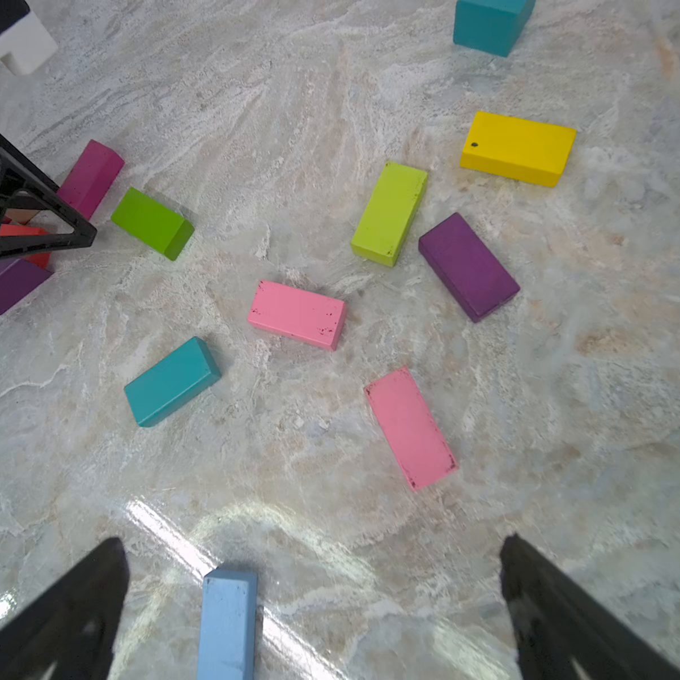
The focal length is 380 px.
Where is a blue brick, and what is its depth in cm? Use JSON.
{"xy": [228, 624], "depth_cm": 21.3}
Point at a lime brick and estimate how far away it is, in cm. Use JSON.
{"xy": [389, 211], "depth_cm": 24.9}
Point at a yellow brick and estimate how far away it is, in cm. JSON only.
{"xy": [518, 146], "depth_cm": 23.9}
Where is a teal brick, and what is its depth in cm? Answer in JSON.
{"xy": [171, 382], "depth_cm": 25.4}
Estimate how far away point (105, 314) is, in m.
0.29
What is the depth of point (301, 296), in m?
0.25
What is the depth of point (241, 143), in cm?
30.3
